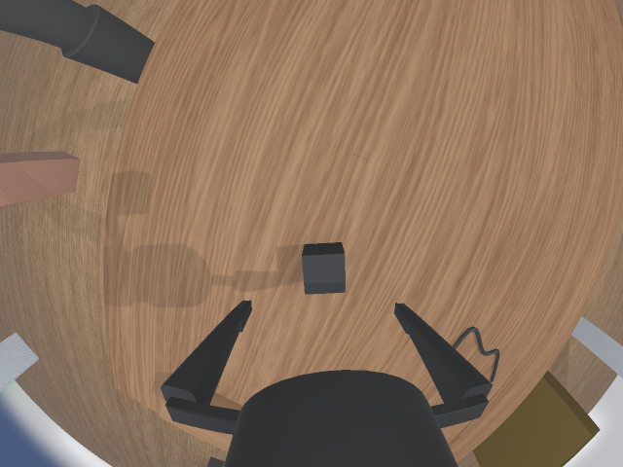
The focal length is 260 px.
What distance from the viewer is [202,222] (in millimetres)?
243

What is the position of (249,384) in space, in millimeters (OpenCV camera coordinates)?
(-82, 201, 292)

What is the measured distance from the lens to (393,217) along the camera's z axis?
235 mm

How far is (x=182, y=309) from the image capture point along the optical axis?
26.9cm

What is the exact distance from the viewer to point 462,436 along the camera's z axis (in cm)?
32.3

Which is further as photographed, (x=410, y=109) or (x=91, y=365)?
(x=91, y=365)

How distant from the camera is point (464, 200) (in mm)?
228

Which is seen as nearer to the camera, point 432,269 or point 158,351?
point 432,269

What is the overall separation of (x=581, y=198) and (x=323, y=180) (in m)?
0.38

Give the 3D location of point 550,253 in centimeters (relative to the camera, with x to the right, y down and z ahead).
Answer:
(32.0, 2.7, 23.6)

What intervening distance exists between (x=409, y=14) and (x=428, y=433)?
0.32 metres

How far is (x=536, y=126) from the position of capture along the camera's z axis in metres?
0.20

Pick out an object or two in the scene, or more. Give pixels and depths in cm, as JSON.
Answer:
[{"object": "block", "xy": [323, 268], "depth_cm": 21.2}]

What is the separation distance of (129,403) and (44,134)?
1858 millimetres

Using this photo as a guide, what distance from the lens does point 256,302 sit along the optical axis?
26.1cm

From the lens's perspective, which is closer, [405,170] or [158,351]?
[405,170]

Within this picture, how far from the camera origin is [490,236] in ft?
0.77

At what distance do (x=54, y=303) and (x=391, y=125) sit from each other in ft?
6.90
